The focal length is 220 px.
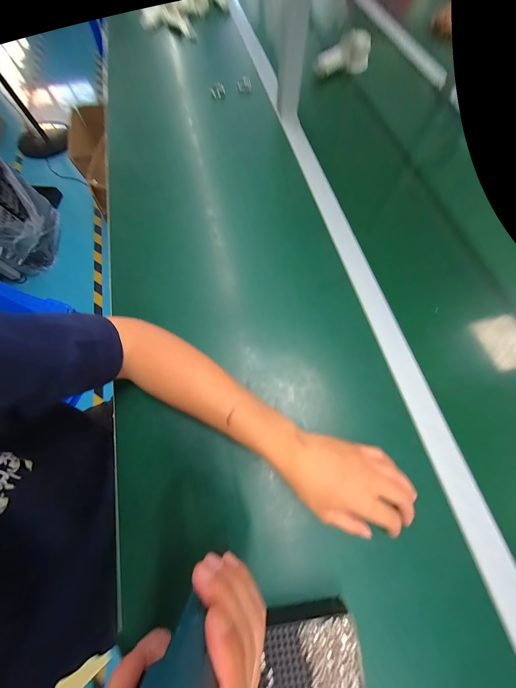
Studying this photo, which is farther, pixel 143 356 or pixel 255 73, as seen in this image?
pixel 255 73

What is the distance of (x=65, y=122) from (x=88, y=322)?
199.5 centimetres

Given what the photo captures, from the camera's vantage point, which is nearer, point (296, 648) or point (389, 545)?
point (296, 648)

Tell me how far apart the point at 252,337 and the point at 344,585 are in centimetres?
64.0

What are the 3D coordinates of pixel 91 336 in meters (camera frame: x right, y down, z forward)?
(-0.172, -0.008, 0.228)

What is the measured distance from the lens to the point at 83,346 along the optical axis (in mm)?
220

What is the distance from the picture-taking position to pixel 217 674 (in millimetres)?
111

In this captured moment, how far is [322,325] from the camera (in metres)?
0.656

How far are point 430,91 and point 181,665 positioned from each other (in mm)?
1080

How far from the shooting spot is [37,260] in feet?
3.534

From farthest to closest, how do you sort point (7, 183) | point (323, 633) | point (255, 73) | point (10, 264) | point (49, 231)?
1. point (49, 231)
2. point (10, 264)
3. point (7, 183)
4. point (255, 73)
5. point (323, 633)

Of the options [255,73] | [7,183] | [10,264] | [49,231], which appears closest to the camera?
[255,73]

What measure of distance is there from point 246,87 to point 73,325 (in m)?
0.842

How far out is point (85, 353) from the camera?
0.723ft

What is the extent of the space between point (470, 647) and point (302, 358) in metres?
0.573

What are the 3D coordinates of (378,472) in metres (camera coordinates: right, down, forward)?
(0.133, 0.142, 0.243)

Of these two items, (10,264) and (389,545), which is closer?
(389,545)

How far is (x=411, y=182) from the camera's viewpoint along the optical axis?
710 millimetres

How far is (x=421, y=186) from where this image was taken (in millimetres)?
708

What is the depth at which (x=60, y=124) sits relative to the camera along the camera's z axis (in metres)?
1.368

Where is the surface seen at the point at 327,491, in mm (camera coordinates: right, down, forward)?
(74, 156, 233)

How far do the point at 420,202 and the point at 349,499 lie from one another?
0.925 metres

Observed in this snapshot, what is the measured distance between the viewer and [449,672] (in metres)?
0.227
